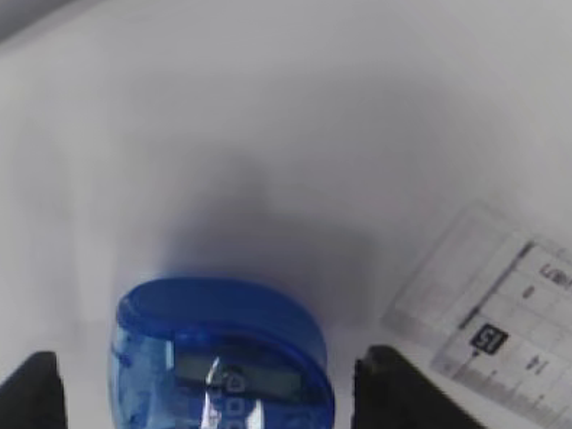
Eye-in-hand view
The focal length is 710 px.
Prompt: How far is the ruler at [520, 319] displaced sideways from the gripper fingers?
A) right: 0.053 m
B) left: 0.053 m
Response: A) right: 0.053 m

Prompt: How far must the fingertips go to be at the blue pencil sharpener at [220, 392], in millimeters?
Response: 5 mm

